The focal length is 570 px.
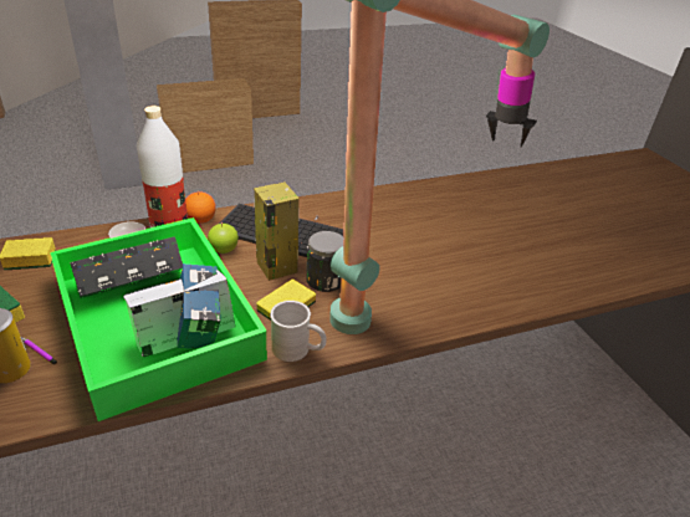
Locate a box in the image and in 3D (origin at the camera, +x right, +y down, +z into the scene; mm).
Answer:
(165, 310), at (-317, 91, 993)

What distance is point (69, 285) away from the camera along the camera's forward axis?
1164 millimetres

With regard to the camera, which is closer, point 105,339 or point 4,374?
point 4,374

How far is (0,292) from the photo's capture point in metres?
1.080

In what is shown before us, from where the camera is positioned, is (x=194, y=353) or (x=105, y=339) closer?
(x=194, y=353)

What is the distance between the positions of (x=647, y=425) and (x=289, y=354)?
150.7 centimetres

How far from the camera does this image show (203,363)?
960 millimetres

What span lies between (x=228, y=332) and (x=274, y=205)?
0.863 feet

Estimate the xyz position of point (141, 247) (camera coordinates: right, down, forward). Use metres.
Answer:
(-0.412, -0.022, 1.132)

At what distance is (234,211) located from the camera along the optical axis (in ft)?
4.609

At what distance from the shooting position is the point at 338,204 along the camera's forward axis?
58.75 inches

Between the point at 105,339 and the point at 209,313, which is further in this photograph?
the point at 105,339

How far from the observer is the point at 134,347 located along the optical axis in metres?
1.039

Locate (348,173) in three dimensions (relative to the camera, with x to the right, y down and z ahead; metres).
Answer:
(0.006, -0.137, 0.914)

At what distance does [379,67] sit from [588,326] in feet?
5.976

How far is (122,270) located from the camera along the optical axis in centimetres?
111.2

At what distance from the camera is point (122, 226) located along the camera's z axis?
4.367ft

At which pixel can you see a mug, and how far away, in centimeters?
[292, 337], 100.5 centimeters

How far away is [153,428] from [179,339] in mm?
962
